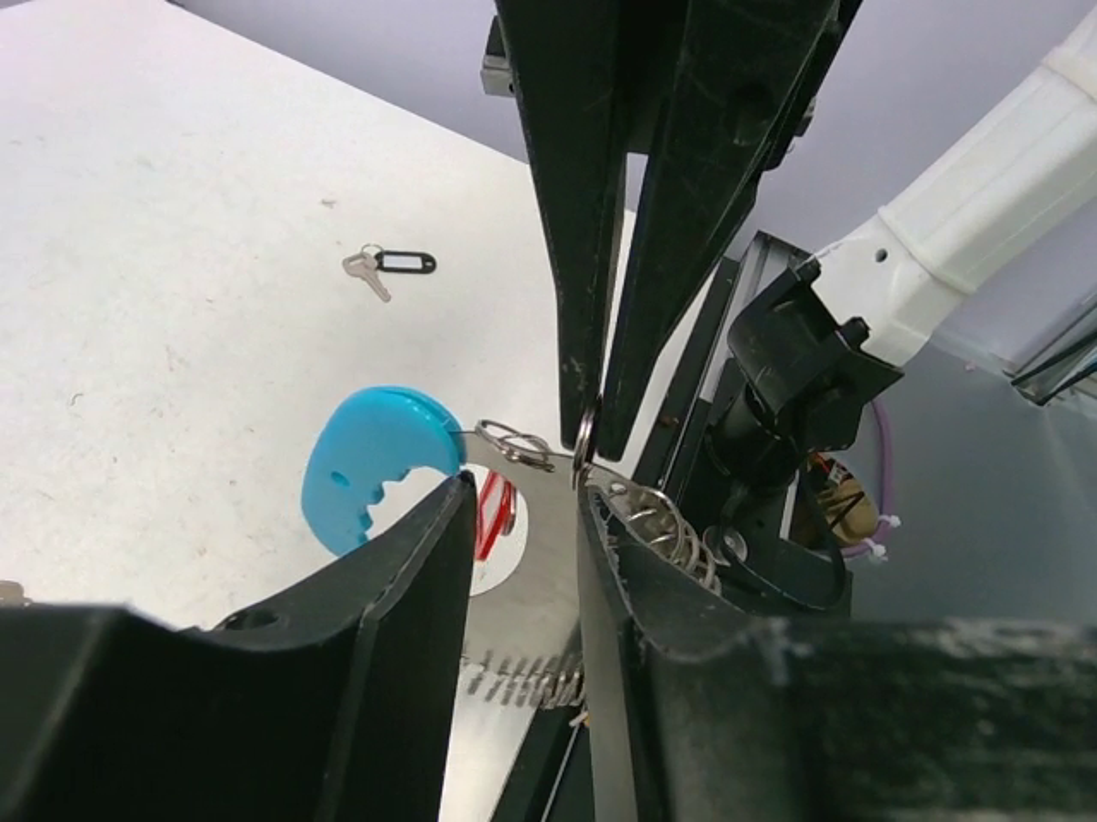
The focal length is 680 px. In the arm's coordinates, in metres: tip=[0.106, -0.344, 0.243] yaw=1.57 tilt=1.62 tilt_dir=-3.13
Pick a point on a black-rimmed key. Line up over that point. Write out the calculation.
Black-rimmed key: at (391, 264)
Spot straight below the gripper: (413, 770)
Offset right in the image ≈ -0.070 m
Offset up in the image ≈ 0.353 m
Image right, in the arm's axes = (cos(yaw), sin(yaw)) = (cos(1.57), sin(1.57)) = (0.001, 1.000)
Image up, in the arm's axes = (-sin(yaw), cos(yaw)) = (-1.000, 0.001)
Move = offset right × image right + offset up × image up = -0.070 × (0.001, 1.000) + 0.353 × (-1.000, 0.001) = (-0.353, -0.070) m
Goal = tip + move = (0.106, -0.344) + (-0.353, -0.070) = (-0.247, -0.414) m
Distance to move = √((-0.353)² + (-0.070)²) = 0.360 m
Lined up already (within 0.02 m)? 0.360 ≥ 0.02, so no
